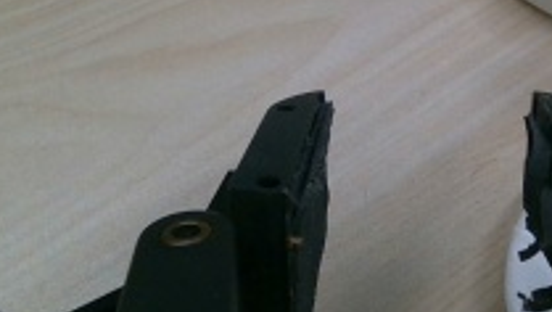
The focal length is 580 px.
range to the spot at pixel (162, 212)	143 mm.
more remote of the spot at pixel (236, 257) and the spot at pixel (371, 302)	The spot at pixel (371, 302).
the spot at pixel (162, 212) to the spot at pixel (505, 104) dist	94 mm.
the spot at pixel (381, 54) range from camera	161 mm.
lens-to-spot at pixel (505, 104) distance	151 mm.
the spot at pixel (489, 247) range from camera	134 mm.
the spot at pixel (133, 220) observed depth	142 mm.
true distance the spot at pixel (371, 302) to the spot at pixel (489, 247)	32 mm.
